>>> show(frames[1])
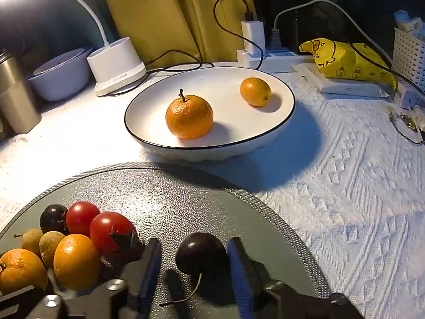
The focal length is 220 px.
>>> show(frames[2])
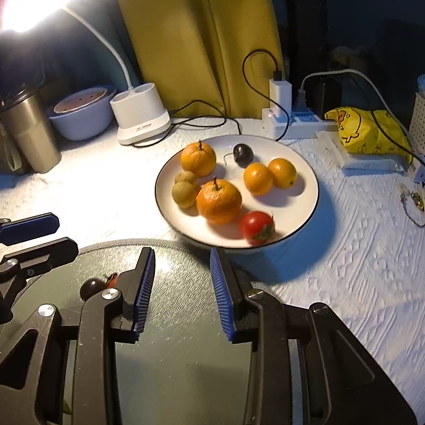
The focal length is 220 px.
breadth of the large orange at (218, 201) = 43 millimeters
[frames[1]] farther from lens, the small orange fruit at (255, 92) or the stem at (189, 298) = the small orange fruit
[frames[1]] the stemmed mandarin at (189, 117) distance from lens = 182 millimeters
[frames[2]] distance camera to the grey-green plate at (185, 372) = 123 millimeters
